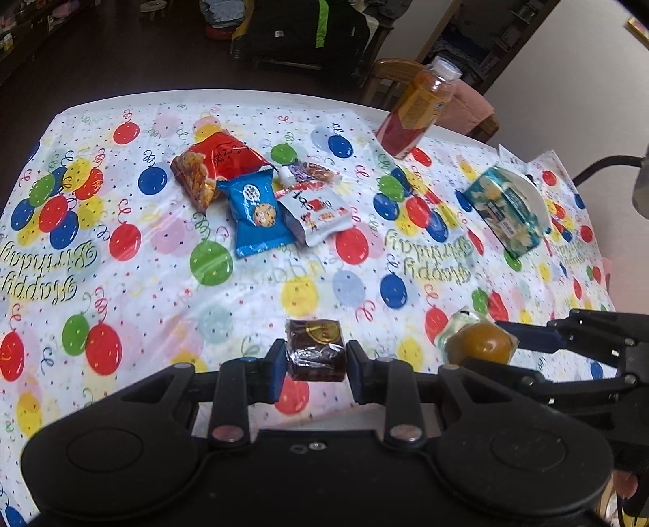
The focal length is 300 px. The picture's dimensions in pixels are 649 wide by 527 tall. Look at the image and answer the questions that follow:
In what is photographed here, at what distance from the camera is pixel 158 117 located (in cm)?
35.6

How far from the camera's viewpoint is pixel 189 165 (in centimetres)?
29.3

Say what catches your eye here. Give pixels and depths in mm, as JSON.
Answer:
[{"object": "gold sticker", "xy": [325, 332], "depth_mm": 153}, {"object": "white pouch", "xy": [316, 213], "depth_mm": 328}, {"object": "small candy bar", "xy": [314, 172], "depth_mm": 379}, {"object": "balloon-print tablecloth", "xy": [170, 284], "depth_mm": 277}, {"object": "blue cookie packet", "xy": [257, 213], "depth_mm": 305}, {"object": "red snack bag", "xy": [215, 162], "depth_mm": 288}]

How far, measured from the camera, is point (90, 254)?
0.257 m

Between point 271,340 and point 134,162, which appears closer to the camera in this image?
point 271,340

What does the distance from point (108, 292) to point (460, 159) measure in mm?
638

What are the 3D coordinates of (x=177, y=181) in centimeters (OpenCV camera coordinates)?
(-16.8, -11.3, 31.9)

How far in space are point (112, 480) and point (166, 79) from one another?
2.000 m

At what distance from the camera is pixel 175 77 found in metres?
1.387

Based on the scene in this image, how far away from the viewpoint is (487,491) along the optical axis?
0.038m

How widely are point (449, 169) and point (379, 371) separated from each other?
0.518 m

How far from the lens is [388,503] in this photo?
41 mm

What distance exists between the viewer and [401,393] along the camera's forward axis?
0.080 meters

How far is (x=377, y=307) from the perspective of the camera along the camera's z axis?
1.115 ft

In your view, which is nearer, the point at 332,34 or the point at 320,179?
the point at 320,179

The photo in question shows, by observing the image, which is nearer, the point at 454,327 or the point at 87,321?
the point at 454,327

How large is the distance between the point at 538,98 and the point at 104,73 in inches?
92.95

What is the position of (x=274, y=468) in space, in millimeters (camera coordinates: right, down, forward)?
(-9, 38, 51)
